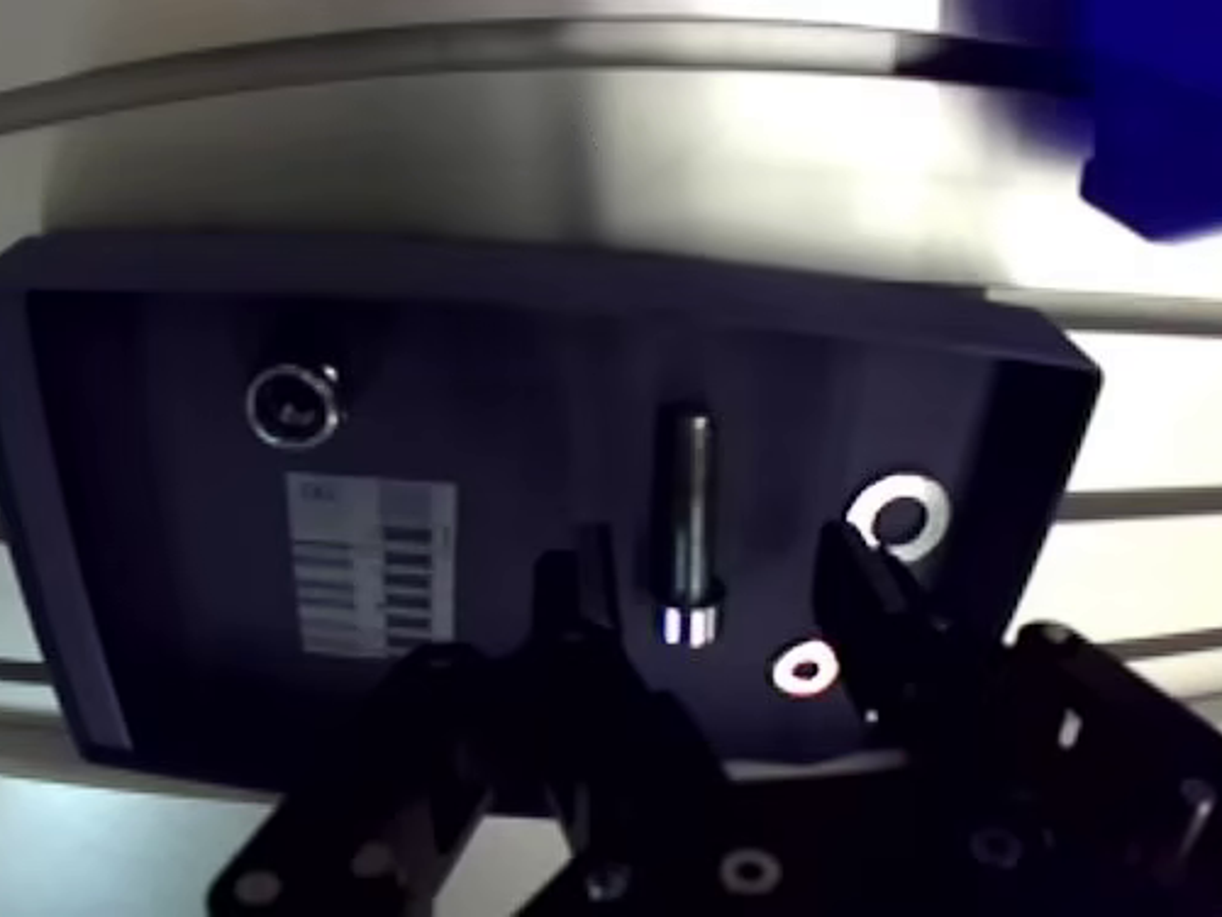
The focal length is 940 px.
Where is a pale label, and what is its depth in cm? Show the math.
Location: (369, 567)
Edges: (294, 565), (455, 569)
Size in pixels = sqrt((455 - 294)^2 + (569 - 565)^2) = 161 px
True size ≈ 3.6 cm
Distance = focal length * true size / size in pixels = 940 * 3.6 / 161 = 21.0 cm
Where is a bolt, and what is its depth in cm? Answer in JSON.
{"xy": [686, 513], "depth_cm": 18.1}
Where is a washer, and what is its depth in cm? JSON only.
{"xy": [898, 515], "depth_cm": 19.2}
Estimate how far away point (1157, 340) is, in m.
0.177
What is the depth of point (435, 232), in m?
0.170
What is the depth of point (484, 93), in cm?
15.6
